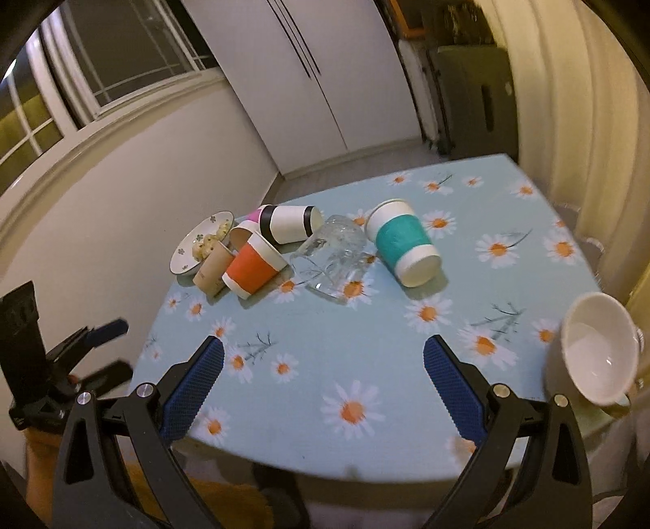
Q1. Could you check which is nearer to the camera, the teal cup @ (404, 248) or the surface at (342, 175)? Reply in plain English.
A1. In the depth comparison of the teal cup @ (404, 248) and the surface at (342, 175), the closer one is the teal cup @ (404, 248).

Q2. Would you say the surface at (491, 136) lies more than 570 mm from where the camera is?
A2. yes

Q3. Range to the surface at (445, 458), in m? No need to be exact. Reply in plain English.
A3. From the viewpoint of this photo, the surface at (445, 458) is 0.15 m away.

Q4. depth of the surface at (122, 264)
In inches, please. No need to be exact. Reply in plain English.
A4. Along the camera's viewing axis, the surface at (122, 264) is 24 in out.

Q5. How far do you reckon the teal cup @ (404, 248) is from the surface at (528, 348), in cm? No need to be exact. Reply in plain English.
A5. The segment joining the teal cup @ (404, 248) and the surface at (528, 348) has a length of 18 cm.

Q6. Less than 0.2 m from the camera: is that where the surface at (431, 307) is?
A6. no

